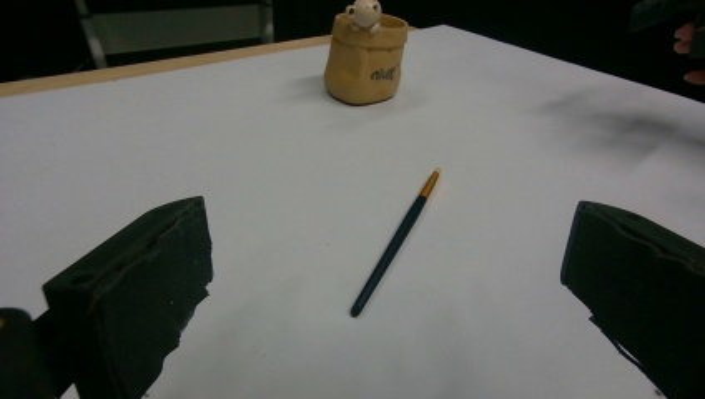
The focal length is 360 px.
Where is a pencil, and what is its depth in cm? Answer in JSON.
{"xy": [414, 211], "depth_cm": 24.3}
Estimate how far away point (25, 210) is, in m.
0.215
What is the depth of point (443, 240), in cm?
23.0
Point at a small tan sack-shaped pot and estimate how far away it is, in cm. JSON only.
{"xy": [363, 67], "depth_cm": 35.4}
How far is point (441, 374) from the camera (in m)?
0.161
